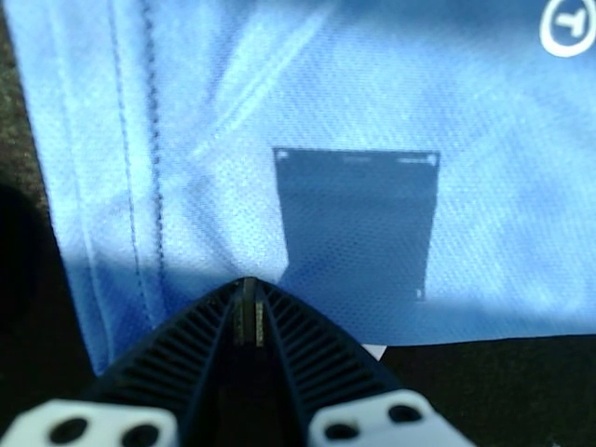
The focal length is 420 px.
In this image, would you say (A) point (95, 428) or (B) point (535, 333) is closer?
(A) point (95, 428)

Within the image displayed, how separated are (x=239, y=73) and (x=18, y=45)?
5.6 centimetres

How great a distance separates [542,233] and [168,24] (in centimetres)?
12.1

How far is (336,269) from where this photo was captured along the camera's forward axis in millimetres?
128

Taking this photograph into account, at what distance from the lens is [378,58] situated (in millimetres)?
115

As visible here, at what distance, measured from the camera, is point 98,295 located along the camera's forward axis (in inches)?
4.88

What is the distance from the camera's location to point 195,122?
115mm

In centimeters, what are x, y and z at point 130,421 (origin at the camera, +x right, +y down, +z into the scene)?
(-2.6, 3.4, 7.1)

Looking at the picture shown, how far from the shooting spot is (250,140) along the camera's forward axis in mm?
118

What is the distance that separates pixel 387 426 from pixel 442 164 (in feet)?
0.26

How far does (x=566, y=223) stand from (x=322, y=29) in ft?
0.30

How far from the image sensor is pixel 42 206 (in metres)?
0.12

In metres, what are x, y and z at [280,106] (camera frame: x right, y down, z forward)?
(-0.002, -0.031, 0.117)

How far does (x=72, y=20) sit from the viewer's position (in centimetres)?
10.5

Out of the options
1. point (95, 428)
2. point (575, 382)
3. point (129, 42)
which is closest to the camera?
point (95, 428)

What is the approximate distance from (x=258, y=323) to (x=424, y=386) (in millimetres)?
72

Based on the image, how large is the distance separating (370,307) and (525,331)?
52 millimetres

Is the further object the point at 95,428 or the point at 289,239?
the point at 289,239

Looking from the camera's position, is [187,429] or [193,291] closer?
[187,429]

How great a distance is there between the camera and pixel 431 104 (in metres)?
0.12

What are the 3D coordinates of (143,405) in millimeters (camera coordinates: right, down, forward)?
(-26, 34, 78)

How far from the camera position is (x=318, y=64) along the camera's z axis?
115 millimetres

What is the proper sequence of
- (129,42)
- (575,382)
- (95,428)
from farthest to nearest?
(575,382) > (129,42) > (95,428)
